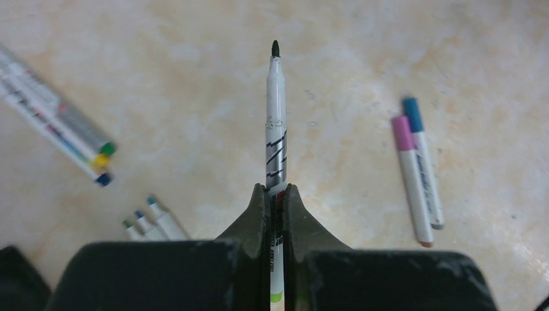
Q1. In this picture, how far from the camera is the spot at pixel <131, 290>?
A1. 3.1 centimetres

Q2. Would you say the spot at pixel <302, 42> sits under 17 centimetres away from the camera? (yes/no)
A2. No

Q3. Find the distance between the spot at pixel <434, 220> and the camera.
A3. 25.2 centimetres

Q4. What's the distance from my viewpoint to the spot at pixel <149, 224>?
A4. 23.5 centimetres

Q5. Find the distance between the spot at pixel <445, 32> and the camera.
A5. 25.0 centimetres

Q6. The spot at pixel <503, 42> — depth?
A6. 25.4 centimetres

